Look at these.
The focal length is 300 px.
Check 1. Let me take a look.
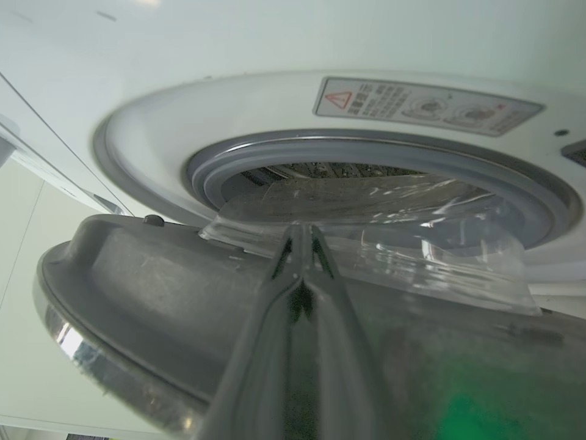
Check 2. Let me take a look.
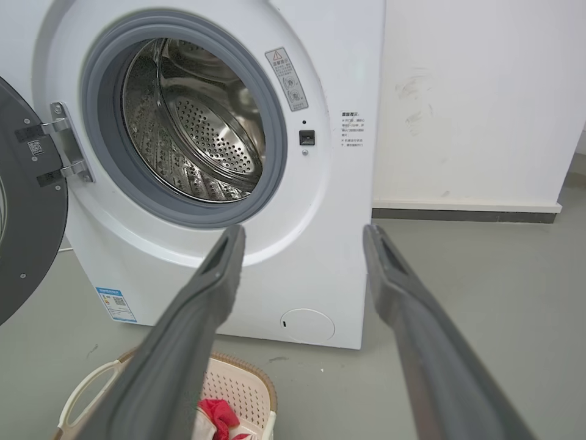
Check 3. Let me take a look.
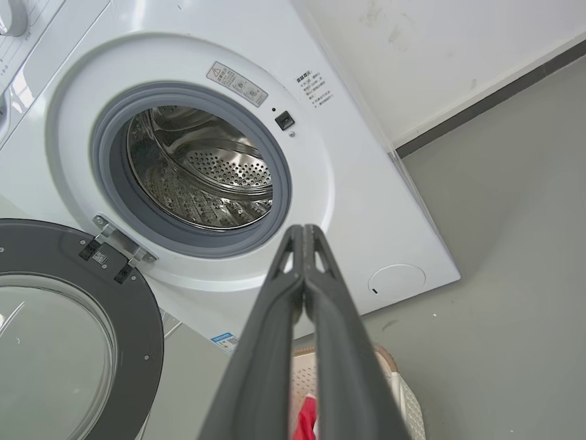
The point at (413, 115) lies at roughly 0.98 metres from the camera.
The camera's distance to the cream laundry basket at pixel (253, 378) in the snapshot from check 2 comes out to 0.49 metres.
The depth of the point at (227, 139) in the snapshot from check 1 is 0.18 metres.
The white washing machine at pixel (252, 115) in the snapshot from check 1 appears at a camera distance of 0.15 metres.
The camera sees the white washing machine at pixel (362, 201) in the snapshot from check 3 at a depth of 0.50 metres.
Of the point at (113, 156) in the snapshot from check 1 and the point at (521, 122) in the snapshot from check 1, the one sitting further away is the point at (113, 156) in the snapshot from check 1.
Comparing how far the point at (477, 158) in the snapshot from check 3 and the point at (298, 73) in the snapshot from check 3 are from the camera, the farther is the point at (477, 158) in the snapshot from check 3.
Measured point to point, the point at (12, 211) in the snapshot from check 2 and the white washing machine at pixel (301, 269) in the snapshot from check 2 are 0.46 metres apart.
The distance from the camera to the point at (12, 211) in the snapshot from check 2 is 0.44 metres.
